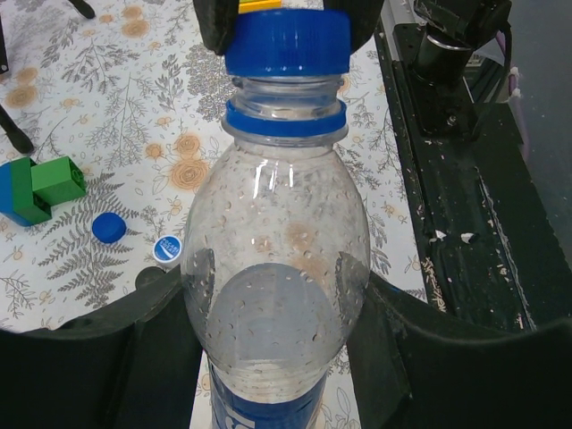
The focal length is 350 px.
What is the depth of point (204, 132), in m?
0.41
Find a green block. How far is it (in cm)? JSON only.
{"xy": [58, 182], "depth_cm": 34.8}
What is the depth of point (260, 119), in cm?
7.9
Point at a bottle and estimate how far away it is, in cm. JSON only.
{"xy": [274, 268], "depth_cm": 8.9}
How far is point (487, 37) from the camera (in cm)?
36.1
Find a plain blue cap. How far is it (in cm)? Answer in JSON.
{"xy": [279, 42], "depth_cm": 7.0}
